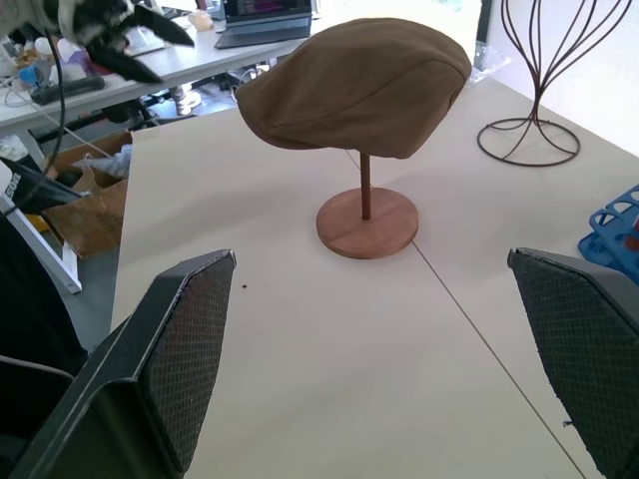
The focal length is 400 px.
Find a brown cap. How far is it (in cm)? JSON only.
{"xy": [371, 85], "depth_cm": 36.2}
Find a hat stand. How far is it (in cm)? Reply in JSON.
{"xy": [366, 222], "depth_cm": 54.4}
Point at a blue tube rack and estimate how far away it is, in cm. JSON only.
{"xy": [604, 248], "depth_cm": 45.0}
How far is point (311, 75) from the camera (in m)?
0.377
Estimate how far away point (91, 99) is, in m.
1.213
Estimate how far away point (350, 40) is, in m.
0.381
